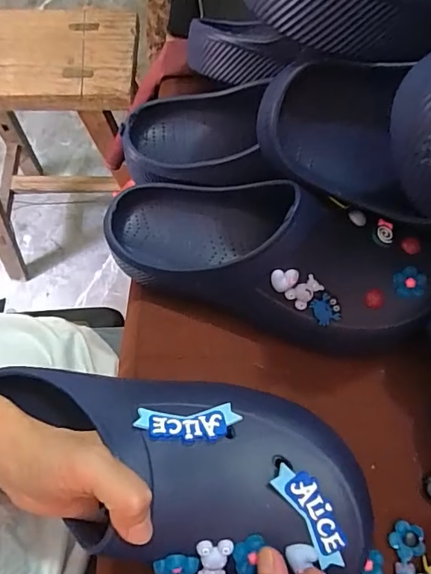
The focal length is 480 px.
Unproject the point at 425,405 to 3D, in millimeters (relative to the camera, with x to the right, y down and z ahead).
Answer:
(166, 94, 372)

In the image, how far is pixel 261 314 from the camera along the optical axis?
373 mm

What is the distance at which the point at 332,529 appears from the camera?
0.265m

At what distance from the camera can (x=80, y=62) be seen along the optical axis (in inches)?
28.41

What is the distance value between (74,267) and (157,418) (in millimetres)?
927

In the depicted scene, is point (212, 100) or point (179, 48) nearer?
point (212, 100)

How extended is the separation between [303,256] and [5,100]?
0.559 m

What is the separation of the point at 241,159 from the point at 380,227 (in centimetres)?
12.1

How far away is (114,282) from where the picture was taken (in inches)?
44.86

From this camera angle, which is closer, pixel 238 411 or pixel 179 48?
pixel 238 411

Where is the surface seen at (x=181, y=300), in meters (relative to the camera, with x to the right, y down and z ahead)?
(-0.028, 0.012, 0.401)

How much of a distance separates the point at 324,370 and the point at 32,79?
1.966 feet

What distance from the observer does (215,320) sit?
0.402 m

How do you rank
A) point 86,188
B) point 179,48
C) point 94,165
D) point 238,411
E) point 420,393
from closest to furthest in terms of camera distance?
1. point 238,411
2. point 420,393
3. point 179,48
4. point 86,188
5. point 94,165

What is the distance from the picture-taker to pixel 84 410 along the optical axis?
0.294 metres

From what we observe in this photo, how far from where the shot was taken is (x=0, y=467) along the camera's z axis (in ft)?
0.877

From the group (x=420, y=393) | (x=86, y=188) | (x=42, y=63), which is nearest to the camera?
(x=420, y=393)

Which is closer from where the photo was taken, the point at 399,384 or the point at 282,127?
the point at 282,127

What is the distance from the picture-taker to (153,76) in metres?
0.513

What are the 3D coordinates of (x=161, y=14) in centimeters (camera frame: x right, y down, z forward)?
(-6.5, -32.9, 60.3)

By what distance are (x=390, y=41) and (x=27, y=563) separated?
1.546 ft

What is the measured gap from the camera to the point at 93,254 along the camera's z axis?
116.0 centimetres
